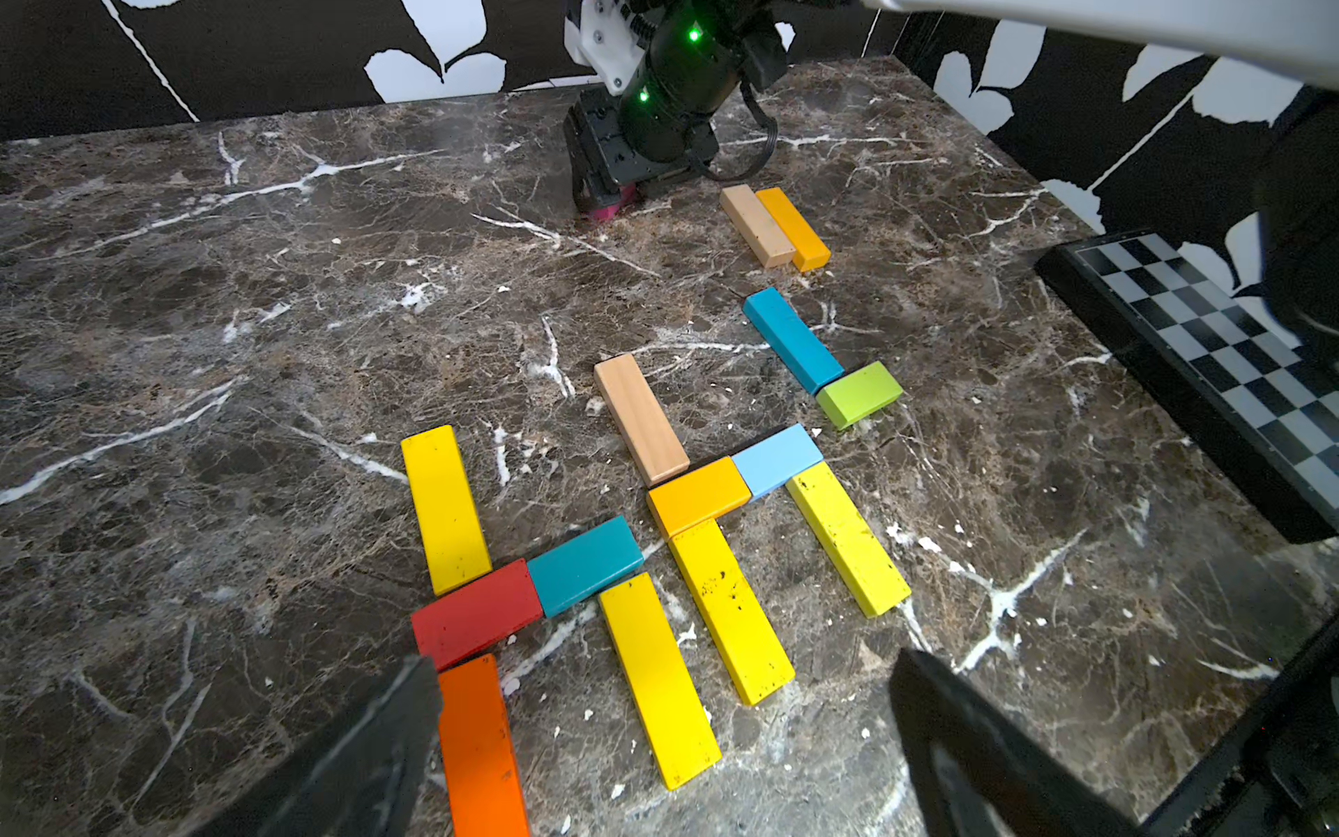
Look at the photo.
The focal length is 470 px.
Query: Compute the norm of the vector from the red block seen at (490, 608) to the yellow block seen at (671, 710). No need to be exact.
Result: 10 centimeters
Query: Let me know whether the yellow block seen at (671, 710) exceeds 5.9 centimeters in width.
Result: No
Query: How wide is the red block seen at (490, 608) where the fingers would close on it? No need to be exact.
Result: 3 centimeters
